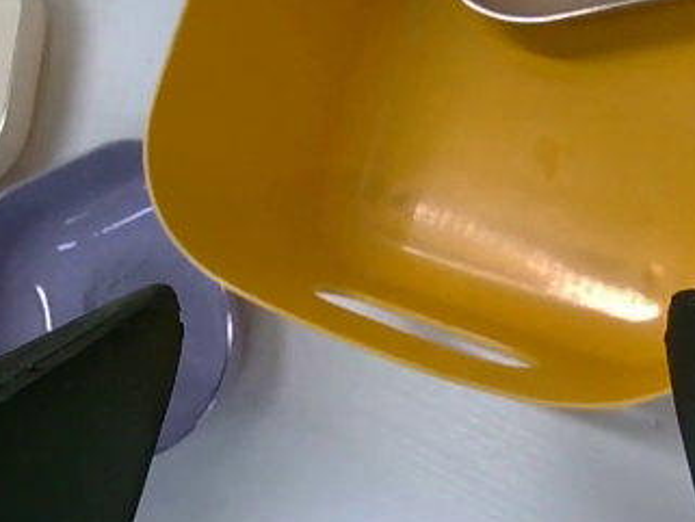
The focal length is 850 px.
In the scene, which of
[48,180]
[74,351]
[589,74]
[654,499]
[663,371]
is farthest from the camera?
[48,180]

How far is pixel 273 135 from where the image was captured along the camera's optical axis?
13.42 inches

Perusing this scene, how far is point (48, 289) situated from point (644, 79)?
305 millimetres

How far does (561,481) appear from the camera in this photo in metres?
0.328

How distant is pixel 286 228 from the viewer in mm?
344

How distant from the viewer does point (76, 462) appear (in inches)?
4.59

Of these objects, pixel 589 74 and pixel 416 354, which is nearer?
pixel 416 354

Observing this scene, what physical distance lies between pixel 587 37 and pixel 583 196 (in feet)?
0.225

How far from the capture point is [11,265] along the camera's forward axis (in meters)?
0.447

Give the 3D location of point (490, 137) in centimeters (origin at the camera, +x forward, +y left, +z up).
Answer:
(35.7, -6.1, 5.3)

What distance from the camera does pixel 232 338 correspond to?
393 mm

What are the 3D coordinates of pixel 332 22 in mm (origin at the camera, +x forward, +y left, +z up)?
(353, 6, 100)

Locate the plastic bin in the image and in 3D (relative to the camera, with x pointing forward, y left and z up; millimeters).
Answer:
[564, 204], at (339, -89, 23)

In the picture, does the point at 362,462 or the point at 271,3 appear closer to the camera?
the point at 271,3

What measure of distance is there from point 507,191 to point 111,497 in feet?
0.826

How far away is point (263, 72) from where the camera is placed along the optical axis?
0.327 meters

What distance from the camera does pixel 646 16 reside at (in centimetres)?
33.5

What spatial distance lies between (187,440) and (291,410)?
5.0 cm
